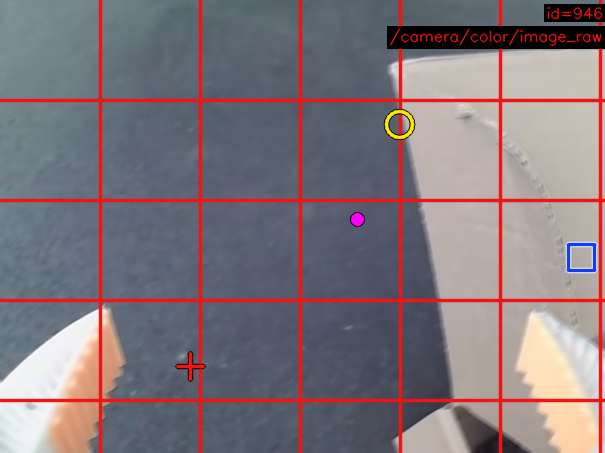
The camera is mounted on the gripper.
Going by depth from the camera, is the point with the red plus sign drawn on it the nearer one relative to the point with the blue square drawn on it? no
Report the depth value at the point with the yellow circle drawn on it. around 37.8 centimeters
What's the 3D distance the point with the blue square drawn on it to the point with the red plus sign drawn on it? around 20.6 centimeters
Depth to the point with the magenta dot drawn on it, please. around 33.4 centimeters
